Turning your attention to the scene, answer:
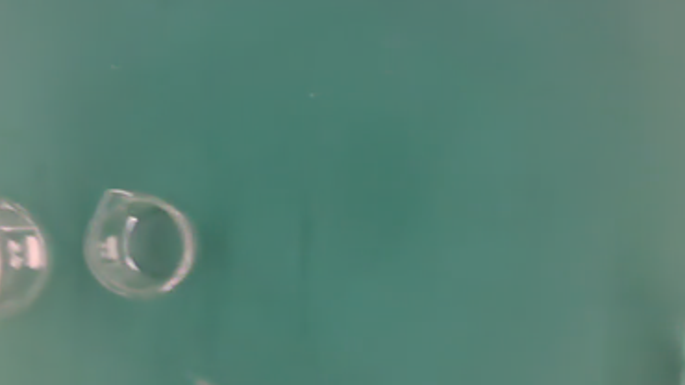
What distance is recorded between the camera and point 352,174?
54.0 centimetres

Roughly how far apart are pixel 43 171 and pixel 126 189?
5.5cm

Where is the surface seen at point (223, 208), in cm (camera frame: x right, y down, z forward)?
(-7.7, 1.0, 53.5)

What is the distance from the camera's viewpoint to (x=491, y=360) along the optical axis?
1.774 feet

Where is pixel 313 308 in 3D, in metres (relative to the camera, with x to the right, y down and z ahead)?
(-0.018, 0.075, 0.536)

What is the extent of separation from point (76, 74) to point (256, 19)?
0.122 metres

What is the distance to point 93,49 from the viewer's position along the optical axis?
1.757 ft

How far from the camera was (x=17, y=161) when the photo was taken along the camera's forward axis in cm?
53.0

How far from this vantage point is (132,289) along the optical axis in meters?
0.524

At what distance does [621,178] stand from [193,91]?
11.05 inches

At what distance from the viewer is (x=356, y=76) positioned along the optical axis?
54.3 centimetres

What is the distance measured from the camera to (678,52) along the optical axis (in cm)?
55.3

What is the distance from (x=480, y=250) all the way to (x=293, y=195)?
12.6 centimetres

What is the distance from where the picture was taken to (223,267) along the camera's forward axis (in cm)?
53.4

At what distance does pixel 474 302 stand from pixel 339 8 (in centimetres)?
20.9

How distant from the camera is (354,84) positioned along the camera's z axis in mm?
543

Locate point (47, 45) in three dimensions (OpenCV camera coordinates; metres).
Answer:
(-0.191, -0.095, 0.534)

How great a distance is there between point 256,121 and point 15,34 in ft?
0.543
